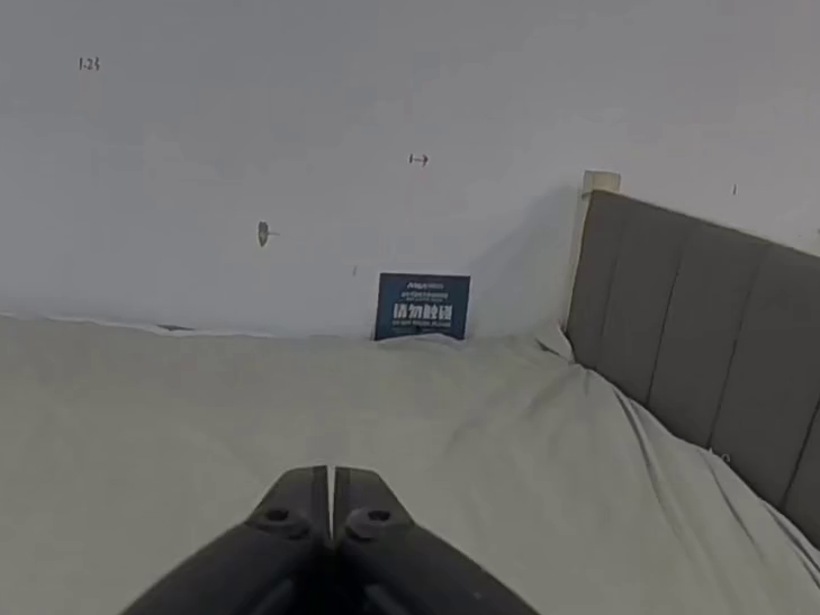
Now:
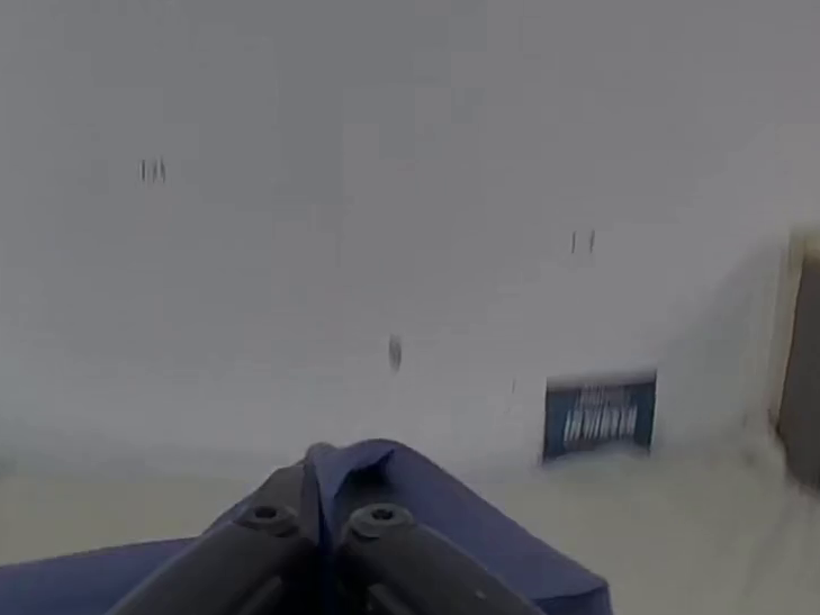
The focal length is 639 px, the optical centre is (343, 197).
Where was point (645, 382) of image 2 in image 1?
[459, 284]
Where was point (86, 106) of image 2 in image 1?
[39, 7]
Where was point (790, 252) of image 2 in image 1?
[581, 195]
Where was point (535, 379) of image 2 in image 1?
[372, 272]
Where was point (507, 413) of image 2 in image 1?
[348, 294]
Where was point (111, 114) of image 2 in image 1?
[60, 15]
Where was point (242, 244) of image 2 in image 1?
[150, 132]
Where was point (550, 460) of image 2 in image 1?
[381, 340]
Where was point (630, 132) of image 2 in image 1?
[462, 82]
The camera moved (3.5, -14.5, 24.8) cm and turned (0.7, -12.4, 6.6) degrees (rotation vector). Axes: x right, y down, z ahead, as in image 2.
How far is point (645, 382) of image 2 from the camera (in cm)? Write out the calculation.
Match in image 1: (459, 284)
Lens distortion: too large to triangulate
Depth ≈ 87.9 cm
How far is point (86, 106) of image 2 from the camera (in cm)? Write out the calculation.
Match in image 1: (39, 7)
Lens distortion: too large to triangulate
Depth ≈ 89.9 cm
